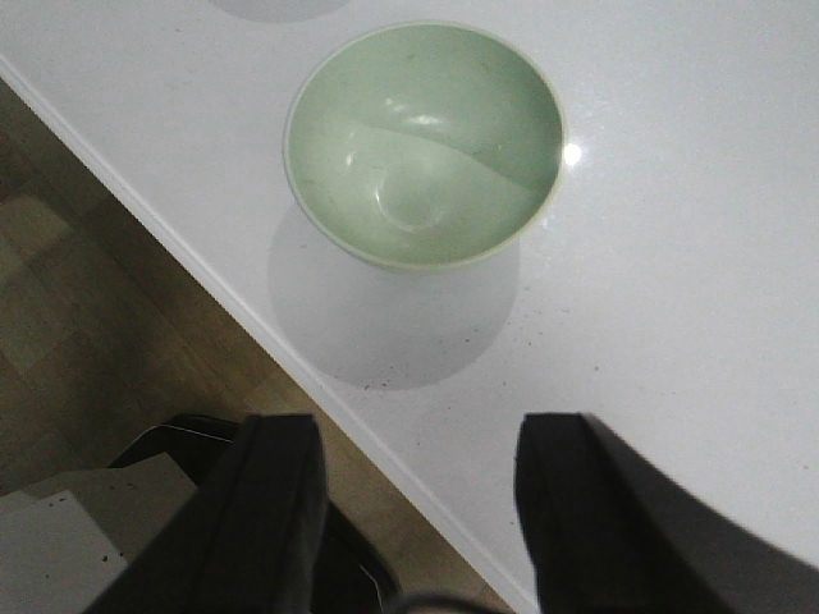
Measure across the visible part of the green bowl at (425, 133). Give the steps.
Physical span ≈ 12.8 cm
Edge pixels: (284, 146), (561, 146)
Apparent span = 561 − 284 = 277 px
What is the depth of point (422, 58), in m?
0.326
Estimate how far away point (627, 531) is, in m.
0.083
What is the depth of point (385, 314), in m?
0.335
